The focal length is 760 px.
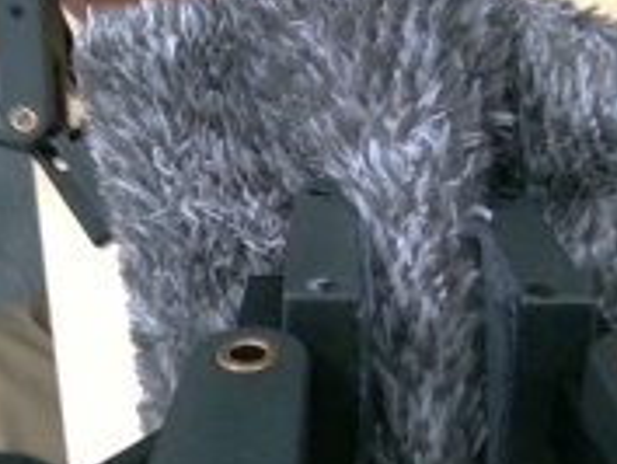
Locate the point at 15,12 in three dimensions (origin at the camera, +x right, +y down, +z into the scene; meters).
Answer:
(-0.065, -0.049, 0.168)

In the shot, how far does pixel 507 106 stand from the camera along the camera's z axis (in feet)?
0.29

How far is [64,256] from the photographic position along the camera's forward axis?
288mm

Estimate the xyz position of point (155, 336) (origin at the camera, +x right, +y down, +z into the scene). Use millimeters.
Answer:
(-20, 14, 102)

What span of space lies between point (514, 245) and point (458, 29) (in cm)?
2.5

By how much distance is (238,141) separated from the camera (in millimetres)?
94

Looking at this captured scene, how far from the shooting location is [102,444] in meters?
0.24

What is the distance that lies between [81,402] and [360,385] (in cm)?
19.3

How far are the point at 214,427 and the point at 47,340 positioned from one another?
346 mm

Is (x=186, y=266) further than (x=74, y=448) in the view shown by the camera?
No

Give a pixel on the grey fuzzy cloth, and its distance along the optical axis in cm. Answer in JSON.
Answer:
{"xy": [430, 162], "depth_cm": 8.3}

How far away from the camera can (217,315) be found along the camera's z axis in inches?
3.86

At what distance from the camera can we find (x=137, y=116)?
9.4 cm

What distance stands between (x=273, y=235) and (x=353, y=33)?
27mm

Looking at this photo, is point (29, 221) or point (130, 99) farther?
point (29, 221)

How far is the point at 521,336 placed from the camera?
0.240ft

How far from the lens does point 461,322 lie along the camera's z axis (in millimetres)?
81

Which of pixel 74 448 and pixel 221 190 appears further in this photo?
pixel 74 448
